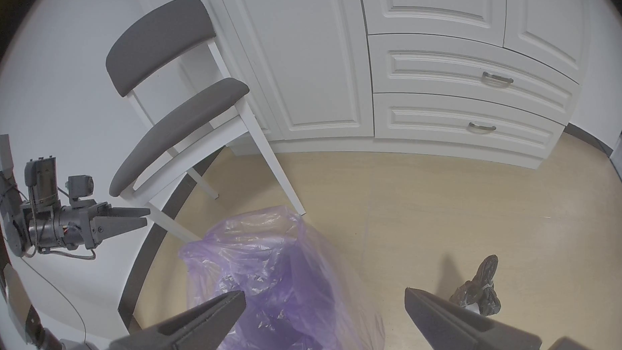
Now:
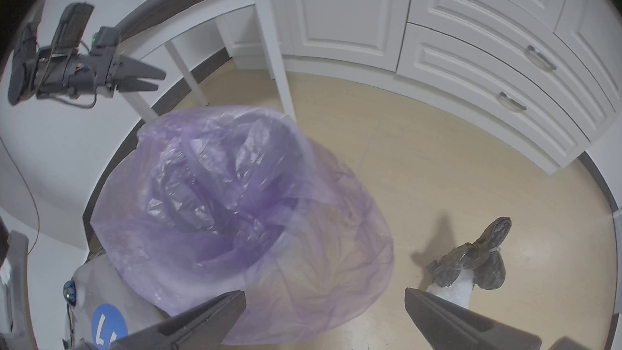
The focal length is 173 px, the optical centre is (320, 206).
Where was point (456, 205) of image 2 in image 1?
[454, 243]
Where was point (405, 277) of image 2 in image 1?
hidden
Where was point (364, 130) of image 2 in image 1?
[361, 200]
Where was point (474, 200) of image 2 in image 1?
[470, 233]
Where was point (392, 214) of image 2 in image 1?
[402, 271]
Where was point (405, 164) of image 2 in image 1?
[402, 222]
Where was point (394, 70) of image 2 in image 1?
[372, 135]
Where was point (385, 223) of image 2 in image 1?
[398, 280]
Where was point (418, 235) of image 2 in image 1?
[427, 282]
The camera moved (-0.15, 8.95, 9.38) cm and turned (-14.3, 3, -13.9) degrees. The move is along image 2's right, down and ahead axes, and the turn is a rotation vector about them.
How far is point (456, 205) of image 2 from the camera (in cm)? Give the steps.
Same point in image 1: (454, 243)
Lens distortion: too large to triangulate
Depth by eye ≈ 37.4 cm
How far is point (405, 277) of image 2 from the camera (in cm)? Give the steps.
Same point in image 1: hidden, so can't triangulate
Depth by eye ≈ 32.6 cm
